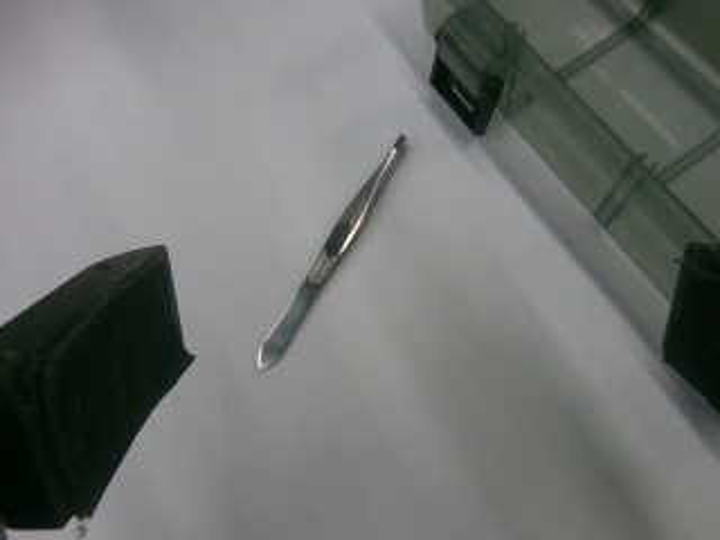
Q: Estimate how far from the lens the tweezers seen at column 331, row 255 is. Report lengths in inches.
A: 6.4in
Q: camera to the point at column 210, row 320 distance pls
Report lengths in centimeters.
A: 16.7cm
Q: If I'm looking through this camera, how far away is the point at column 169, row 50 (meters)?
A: 0.200m
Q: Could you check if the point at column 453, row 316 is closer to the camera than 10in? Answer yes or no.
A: yes
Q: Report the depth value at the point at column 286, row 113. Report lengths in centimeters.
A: 18.2cm
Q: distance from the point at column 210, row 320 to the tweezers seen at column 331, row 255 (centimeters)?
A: 4.6cm
